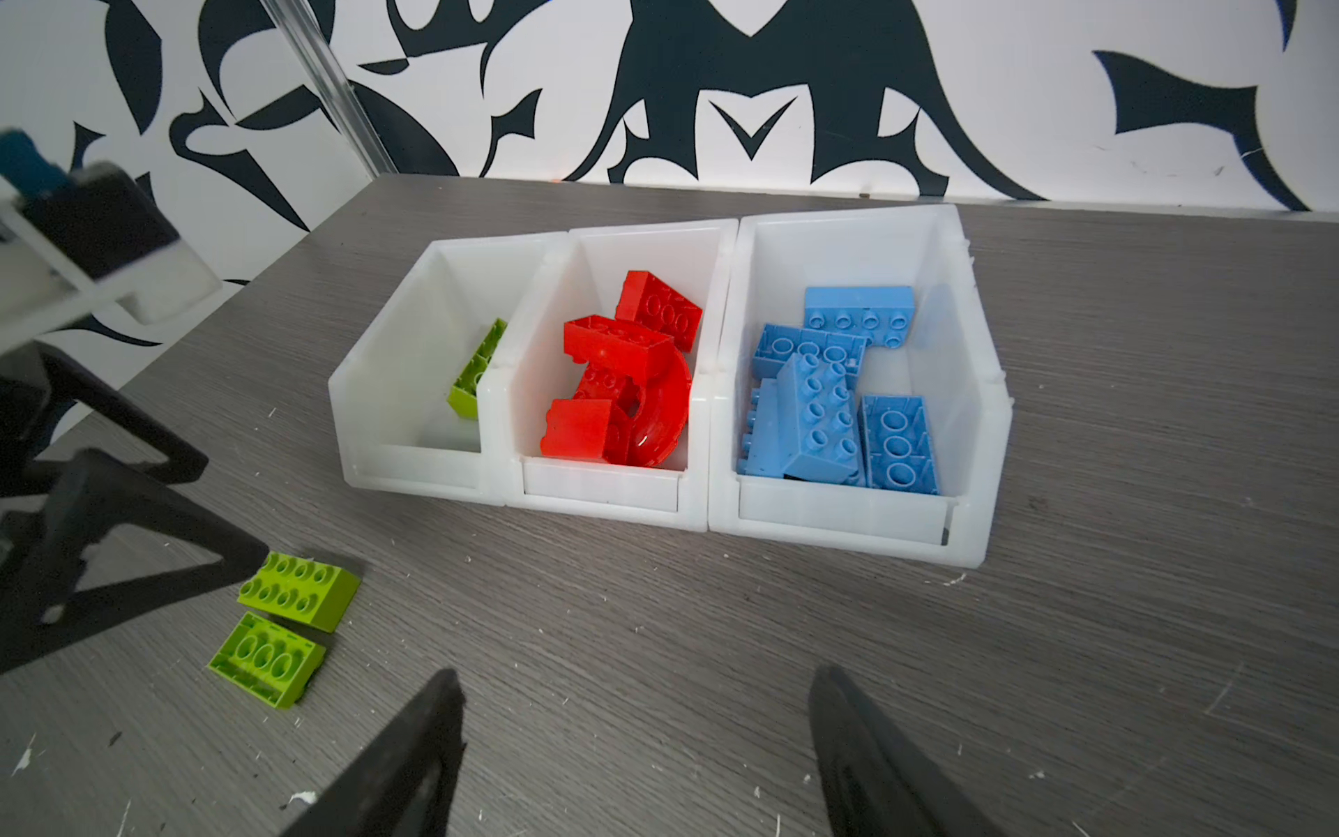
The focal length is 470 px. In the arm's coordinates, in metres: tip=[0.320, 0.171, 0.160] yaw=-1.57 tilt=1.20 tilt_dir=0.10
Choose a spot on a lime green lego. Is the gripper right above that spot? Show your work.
Lime green lego: at (267, 658)
Going straight down, the gripper lands at: (717, 780)
Gap right in the picture: about -0.255 m
Gap up in the picture: about 0.060 m
Picture right, in the arm's axes = (cos(yaw), sin(yaw)) = (cos(-1.57), sin(-1.57)) = (0.001, -1.000)
Picture up, in the arm's axes = (-sin(yaw), cos(yaw)) = (1.000, 0.001)
Move = gap right * picture right + gap up * picture up = -0.255 * (0.001, -1.000) + 0.060 * (1.000, 0.001) = (0.060, 0.255) m
Target = tip + move = (0.320, 0.171) + (0.060, 0.255) = (0.380, 0.426) m
Distance to move = sqrt(0.060^2 + 0.255^2) = 0.262 m
Lined up (within 0.02 m)? 0.262 >= 0.02, so no
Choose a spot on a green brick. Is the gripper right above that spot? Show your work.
Green brick: at (304, 591)
Going straight down, the gripper lands at: (717, 780)
Gap right in the picture: about -0.234 m
Gap up in the picture: about 0.090 m
Picture right, in the arm's axes = (cos(yaw), sin(yaw)) = (cos(-1.57), sin(-1.57)) = (0.001, -1.000)
Picture up, in the arm's axes = (-sin(yaw), cos(yaw)) = (1.000, 0.001)
Move = gap right * picture right + gap up * picture up = -0.234 * (0.001, -1.000) + 0.090 * (1.000, 0.001) = (0.090, 0.234) m
Target = tip + move = (0.320, 0.171) + (0.090, 0.234) = (0.410, 0.405) m
Distance to move = sqrt(0.090^2 + 0.234^2) = 0.251 m
Lined up (within 0.02 m)? 0.251 >= 0.02, so no
